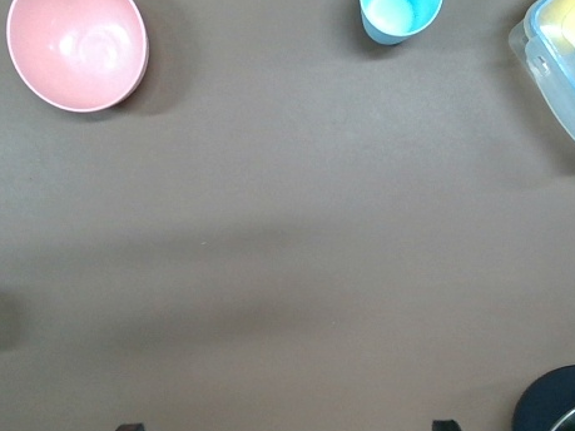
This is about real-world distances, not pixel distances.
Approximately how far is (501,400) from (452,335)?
108 mm

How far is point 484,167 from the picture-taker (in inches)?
20.98

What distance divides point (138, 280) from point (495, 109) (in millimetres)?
449

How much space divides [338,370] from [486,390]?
184 millimetres

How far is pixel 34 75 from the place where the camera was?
516mm

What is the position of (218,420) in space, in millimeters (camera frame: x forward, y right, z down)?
(591, -86, 254)

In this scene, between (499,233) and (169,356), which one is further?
(169,356)

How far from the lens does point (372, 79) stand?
1.743 feet

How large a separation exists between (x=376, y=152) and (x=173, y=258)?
0.860 ft

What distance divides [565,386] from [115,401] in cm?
53.5

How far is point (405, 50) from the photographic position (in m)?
0.525

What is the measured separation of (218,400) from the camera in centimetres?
58.8

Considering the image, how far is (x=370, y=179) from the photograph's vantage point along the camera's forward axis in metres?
0.544

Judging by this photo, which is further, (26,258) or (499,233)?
(26,258)

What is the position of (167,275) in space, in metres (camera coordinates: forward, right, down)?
(0.574, -0.139, 0.070)

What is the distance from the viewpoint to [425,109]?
531mm

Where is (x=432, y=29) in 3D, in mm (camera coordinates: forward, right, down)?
(521, 156, -198)

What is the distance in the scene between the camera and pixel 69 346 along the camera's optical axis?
1.944ft

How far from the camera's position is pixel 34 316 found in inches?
23.28

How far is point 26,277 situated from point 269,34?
395 millimetres

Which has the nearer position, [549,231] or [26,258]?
[549,231]
